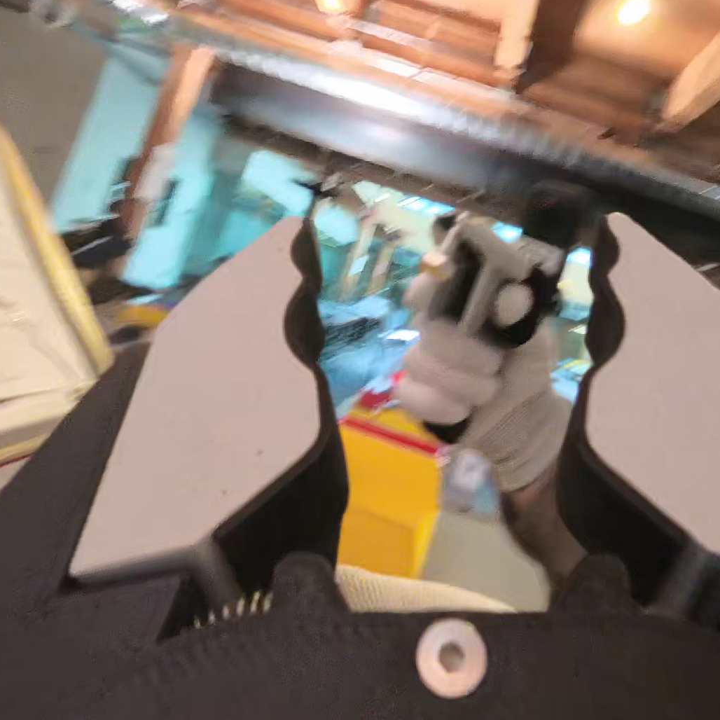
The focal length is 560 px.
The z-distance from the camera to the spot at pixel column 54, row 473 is 3.1 in.
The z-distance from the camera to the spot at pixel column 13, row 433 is 11.4 in.
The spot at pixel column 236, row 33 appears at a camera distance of 155.0 in.
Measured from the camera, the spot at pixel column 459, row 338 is 13.4 in away.
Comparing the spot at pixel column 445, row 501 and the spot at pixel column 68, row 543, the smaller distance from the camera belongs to the spot at pixel column 68, row 543.
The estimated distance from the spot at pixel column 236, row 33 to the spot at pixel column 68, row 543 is 182.0 in.
